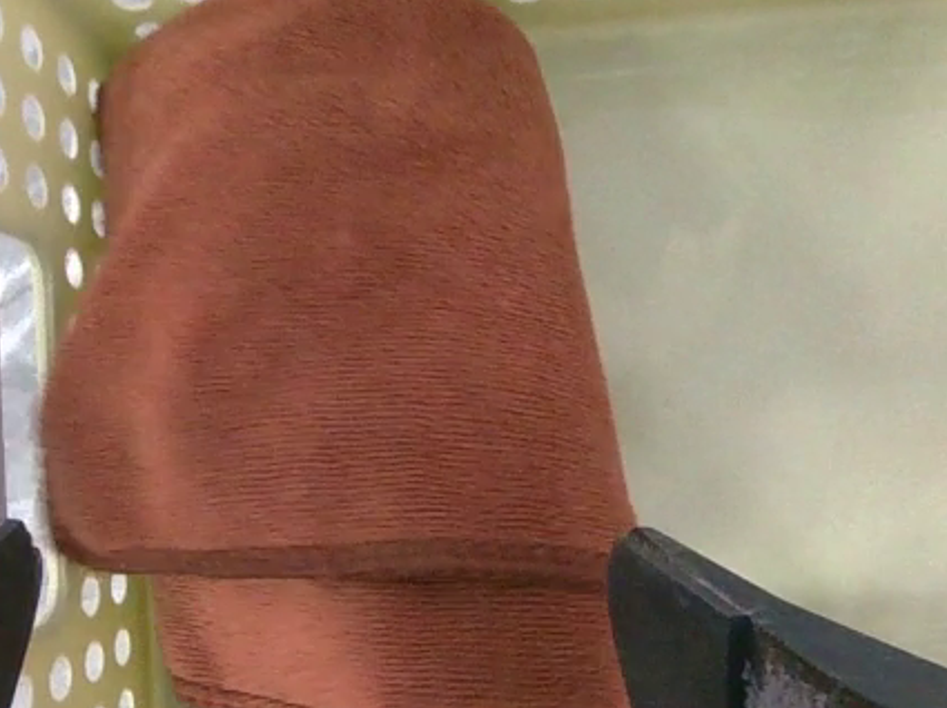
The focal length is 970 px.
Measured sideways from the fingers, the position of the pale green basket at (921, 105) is 13.8 cm right.
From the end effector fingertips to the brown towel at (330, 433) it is 3.9 cm.
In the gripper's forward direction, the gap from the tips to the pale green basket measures 12.3 cm.
